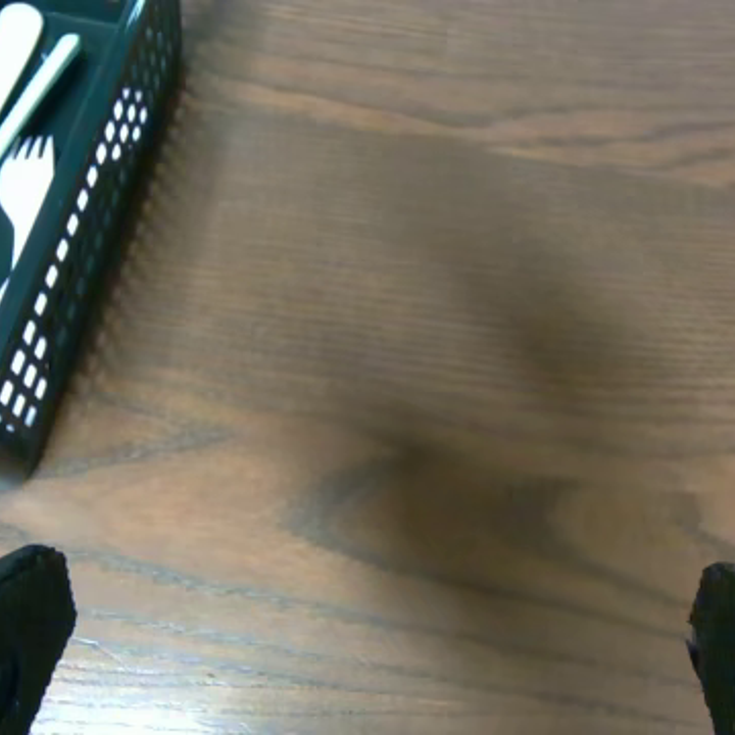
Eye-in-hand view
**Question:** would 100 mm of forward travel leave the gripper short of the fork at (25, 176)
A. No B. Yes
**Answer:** B

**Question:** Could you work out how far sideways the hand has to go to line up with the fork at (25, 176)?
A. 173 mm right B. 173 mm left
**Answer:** B

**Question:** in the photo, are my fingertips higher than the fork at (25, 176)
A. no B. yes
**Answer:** A

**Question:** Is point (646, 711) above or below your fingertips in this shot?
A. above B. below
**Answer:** B

